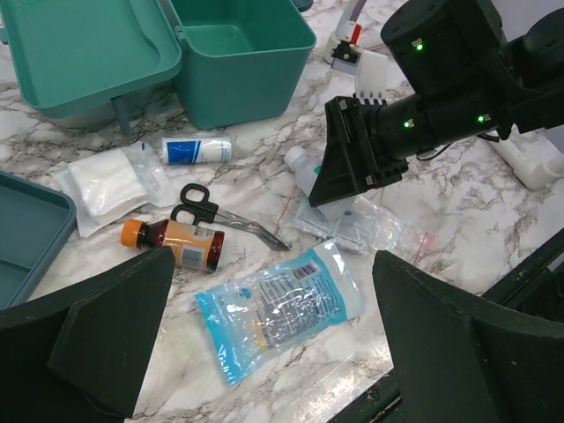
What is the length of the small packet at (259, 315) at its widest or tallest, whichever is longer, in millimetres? Roughly 173 mm.
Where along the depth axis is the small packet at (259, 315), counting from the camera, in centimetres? Approximately 35.9 cm.
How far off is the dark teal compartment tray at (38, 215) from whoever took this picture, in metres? Its depth is about 0.357 m.
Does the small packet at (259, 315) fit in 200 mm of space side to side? yes
